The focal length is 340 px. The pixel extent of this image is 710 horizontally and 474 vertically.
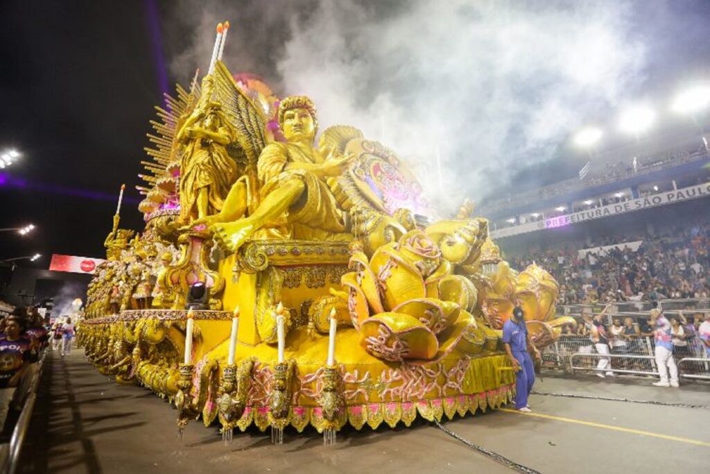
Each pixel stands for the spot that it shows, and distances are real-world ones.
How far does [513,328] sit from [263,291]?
9.68 ft

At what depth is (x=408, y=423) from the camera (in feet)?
9.90

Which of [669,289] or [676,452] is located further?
[669,289]

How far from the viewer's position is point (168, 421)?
3525 millimetres

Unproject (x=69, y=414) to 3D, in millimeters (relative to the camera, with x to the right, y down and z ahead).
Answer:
(-3386, 2106, 4004)

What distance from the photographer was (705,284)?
14844mm

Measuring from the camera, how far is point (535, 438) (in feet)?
9.45

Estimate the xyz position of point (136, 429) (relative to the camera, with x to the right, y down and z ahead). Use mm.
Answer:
(-2128, 1874, 3293)

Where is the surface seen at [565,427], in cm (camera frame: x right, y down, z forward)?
(198, 180, 318)

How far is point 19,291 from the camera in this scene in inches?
931

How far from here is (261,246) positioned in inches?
144

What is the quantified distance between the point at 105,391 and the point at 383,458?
5.36 m

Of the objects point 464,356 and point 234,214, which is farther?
point 234,214

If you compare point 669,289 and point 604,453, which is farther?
point 669,289

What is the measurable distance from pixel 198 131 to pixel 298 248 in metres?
2.38

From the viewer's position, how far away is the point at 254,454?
8.35 ft

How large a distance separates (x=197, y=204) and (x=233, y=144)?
3.85 feet

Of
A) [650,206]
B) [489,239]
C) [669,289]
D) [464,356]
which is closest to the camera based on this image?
[464,356]

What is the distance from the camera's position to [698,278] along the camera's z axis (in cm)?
1558

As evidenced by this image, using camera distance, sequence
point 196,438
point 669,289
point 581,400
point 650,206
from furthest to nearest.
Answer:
point 650,206 > point 669,289 > point 581,400 > point 196,438

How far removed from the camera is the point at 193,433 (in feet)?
10.1

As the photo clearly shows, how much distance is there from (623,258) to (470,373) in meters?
22.0

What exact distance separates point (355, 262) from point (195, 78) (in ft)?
22.8
